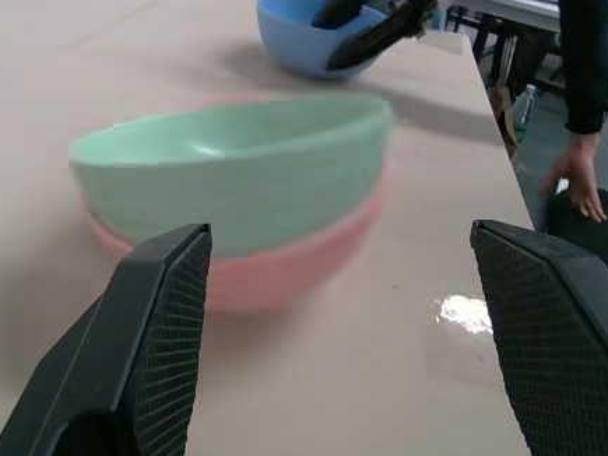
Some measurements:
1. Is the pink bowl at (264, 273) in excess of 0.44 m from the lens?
no
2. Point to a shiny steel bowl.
no shiny steel bowl in view
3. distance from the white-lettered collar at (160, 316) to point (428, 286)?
white-lettered collar not found
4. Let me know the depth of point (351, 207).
roughly 0.21 m
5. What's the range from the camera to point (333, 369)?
roughly 0.23 m
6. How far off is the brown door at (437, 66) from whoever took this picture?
not found
